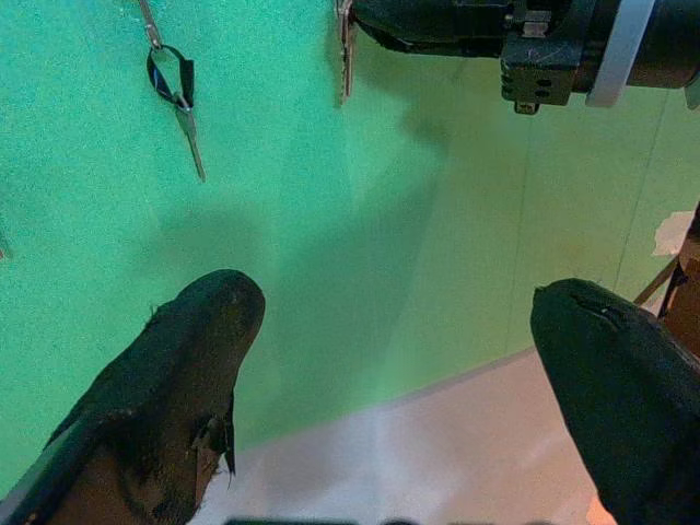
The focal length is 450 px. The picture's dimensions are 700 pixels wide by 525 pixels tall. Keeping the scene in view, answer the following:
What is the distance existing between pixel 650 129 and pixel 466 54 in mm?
228

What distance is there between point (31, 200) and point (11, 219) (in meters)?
0.013

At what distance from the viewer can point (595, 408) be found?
7.5cm

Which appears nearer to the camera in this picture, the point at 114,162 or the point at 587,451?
the point at 587,451

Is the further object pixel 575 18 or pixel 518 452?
pixel 518 452

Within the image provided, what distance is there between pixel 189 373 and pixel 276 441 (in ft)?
0.971

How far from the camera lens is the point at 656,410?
0.207 feet

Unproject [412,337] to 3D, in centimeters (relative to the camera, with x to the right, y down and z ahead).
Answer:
(4.4, 5.7, 33.4)

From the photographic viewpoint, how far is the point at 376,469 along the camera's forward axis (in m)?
0.401

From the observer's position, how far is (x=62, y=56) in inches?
7.30

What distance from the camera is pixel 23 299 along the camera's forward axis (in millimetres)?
224

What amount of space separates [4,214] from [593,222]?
0.376 metres

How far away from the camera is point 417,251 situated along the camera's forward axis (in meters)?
0.296

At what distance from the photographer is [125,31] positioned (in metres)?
0.188

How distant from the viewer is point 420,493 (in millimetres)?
449

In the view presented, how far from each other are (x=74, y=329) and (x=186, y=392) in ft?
0.707

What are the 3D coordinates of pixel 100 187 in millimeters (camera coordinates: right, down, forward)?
(-122, -36, 212)

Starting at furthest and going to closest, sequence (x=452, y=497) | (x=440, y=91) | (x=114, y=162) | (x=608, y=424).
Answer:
(x=452, y=497), (x=440, y=91), (x=114, y=162), (x=608, y=424)

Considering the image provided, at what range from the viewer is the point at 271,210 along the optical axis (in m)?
0.247

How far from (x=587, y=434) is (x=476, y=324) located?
28.1 centimetres

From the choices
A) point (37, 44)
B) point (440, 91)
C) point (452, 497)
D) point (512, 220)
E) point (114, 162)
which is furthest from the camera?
point (452, 497)

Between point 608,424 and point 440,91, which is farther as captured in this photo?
point 440,91

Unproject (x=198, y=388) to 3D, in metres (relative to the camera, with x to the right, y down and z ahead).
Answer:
(-0.025, 0.020, 0.070)
